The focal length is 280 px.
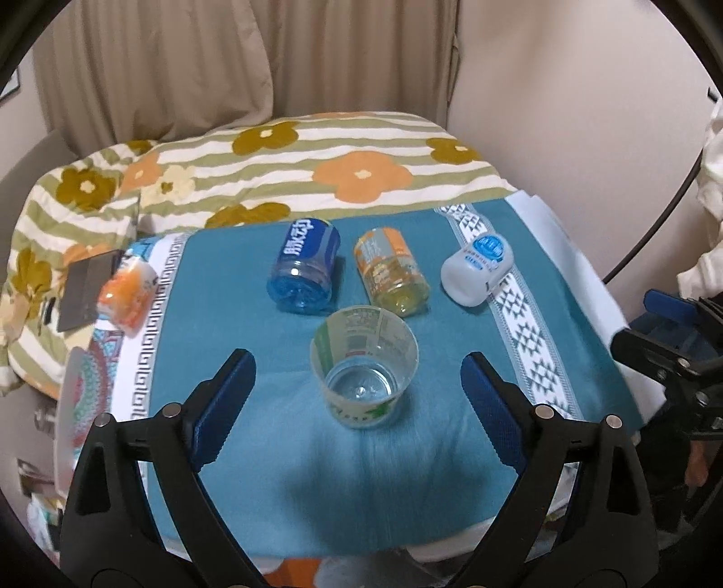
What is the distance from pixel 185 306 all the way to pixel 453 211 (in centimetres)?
41.4

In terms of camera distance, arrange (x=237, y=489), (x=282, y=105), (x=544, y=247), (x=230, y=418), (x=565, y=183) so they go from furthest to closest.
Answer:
(x=282, y=105)
(x=565, y=183)
(x=544, y=247)
(x=237, y=489)
(x=230, y=418)

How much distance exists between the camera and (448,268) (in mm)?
282

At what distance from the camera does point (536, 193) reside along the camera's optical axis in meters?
0.825

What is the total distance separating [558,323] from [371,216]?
0.296m

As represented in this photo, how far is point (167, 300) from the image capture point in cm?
28.8

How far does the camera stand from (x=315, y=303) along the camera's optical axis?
0.273 metres

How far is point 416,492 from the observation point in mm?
178

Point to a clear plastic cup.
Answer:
(364, 364)

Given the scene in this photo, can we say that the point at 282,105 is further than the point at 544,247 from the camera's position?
Yes

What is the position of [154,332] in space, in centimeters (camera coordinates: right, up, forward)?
(-24.1, -6.5, 25.9)

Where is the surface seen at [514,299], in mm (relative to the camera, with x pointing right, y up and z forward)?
(192, -28, 306)

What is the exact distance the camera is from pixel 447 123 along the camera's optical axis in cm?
126.3

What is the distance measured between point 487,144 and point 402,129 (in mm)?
381

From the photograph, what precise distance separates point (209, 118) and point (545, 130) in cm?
142.3

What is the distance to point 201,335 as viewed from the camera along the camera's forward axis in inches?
10.39

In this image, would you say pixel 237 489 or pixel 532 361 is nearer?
pixel 237 489

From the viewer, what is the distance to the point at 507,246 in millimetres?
281
